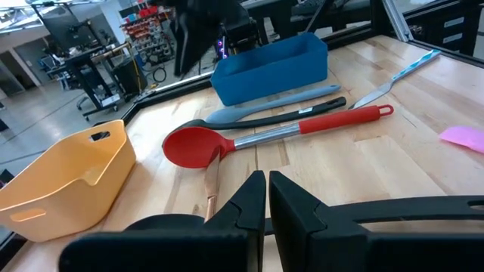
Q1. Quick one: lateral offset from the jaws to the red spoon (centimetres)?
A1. left: 9.4

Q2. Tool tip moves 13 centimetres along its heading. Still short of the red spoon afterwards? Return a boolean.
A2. true

